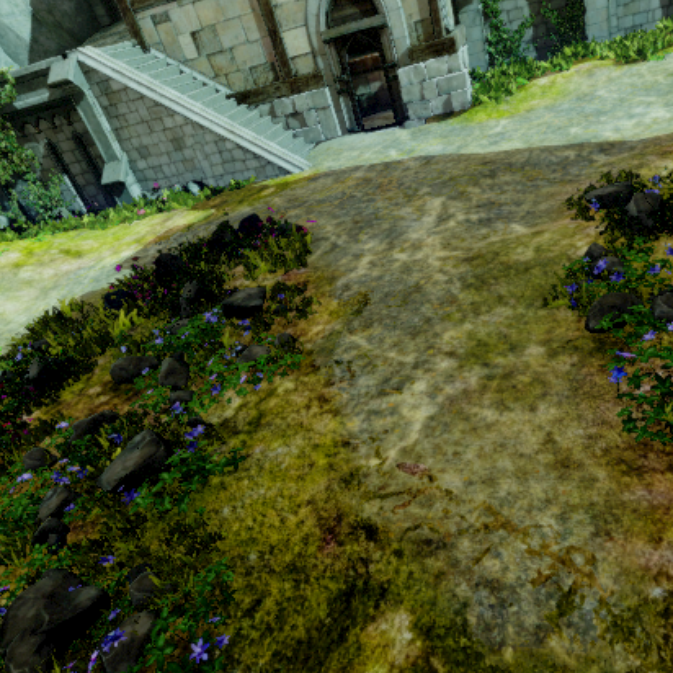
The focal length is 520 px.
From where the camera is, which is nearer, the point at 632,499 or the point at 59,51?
the point at 632,499

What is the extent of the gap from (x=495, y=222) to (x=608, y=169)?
2.39 metres

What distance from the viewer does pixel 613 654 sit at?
241cm

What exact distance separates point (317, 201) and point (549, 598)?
9234 millimetres

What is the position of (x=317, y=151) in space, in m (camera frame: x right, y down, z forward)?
(-0.41, -5.19, 14.90)

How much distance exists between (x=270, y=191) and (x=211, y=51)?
18.1 ft

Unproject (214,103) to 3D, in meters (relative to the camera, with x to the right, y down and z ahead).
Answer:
(-3.22, -6.41, 15.04)

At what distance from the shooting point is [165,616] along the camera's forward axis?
337 cm

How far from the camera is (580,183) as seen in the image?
7.97 m

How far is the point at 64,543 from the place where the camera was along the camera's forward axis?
4426mm

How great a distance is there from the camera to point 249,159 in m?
13.8

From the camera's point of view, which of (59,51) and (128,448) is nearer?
(128,448)

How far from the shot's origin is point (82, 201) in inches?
645

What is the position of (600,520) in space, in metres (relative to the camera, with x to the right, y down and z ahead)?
(1.63, 1.13, 3.01)

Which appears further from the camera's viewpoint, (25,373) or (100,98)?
(100,98)

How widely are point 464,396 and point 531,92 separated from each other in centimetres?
1216

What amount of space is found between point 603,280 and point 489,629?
385cm

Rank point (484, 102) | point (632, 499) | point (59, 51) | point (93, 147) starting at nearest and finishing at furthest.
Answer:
point (632, 499), point (484, 102), point (93, 147), point (59, 51)

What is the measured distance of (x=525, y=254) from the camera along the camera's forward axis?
6.23m

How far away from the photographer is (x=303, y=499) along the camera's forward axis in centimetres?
400

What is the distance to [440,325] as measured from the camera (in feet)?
17.9

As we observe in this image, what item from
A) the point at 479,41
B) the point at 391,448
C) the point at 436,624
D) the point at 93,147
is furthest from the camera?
the point at 479,41

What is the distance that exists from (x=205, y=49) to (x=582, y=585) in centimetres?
1636
